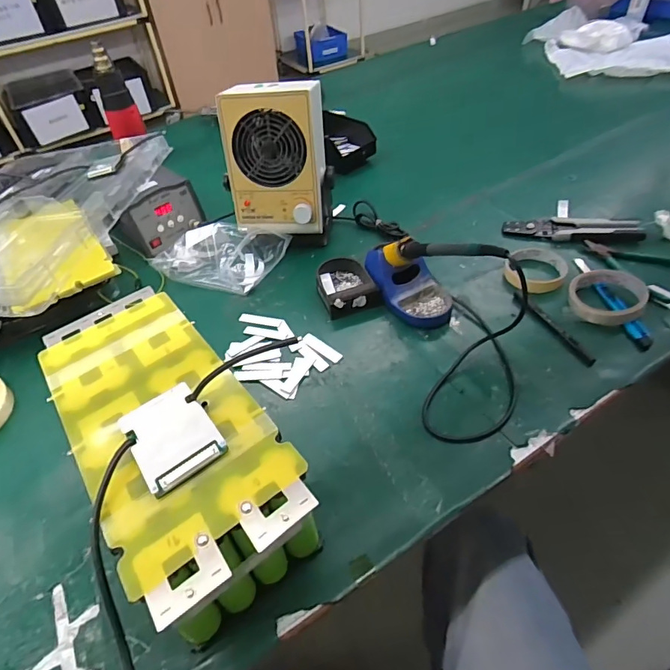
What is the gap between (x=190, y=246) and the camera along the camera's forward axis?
28.84 inches

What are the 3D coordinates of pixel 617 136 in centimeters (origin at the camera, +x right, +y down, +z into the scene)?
(51.0, -36.3, 82.4)

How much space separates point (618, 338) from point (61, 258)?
2.359ft

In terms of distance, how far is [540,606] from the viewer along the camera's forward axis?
0.56 metres

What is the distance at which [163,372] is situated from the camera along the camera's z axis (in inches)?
16.16

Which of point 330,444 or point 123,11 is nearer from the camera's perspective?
point 330,444

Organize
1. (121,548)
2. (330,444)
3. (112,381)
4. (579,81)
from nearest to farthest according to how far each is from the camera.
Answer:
(121,548), (112,381), (330,444), (579,81)

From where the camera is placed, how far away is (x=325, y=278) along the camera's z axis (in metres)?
0.68

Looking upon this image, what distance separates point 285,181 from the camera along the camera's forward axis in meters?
0.67

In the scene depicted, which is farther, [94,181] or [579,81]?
[579,81]

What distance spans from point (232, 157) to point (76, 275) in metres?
0.28

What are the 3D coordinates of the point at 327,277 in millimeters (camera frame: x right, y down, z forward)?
(-14, -88, 677)

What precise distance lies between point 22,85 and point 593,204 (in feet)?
8.84

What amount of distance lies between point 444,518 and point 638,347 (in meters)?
0.33

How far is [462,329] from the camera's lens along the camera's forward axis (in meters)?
0.60

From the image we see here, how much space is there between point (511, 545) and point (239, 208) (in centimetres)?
60.3

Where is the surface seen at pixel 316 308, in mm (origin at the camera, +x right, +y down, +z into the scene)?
(-28, -41, 653)

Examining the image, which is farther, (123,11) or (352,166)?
(123,11)

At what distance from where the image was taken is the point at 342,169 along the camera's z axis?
87.8cm

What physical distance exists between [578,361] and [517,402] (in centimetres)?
10.0

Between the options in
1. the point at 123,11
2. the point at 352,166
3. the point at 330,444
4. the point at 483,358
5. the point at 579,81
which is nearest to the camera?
the point at 330,444

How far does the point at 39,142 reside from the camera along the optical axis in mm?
2229

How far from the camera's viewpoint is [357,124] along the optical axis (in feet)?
2.97
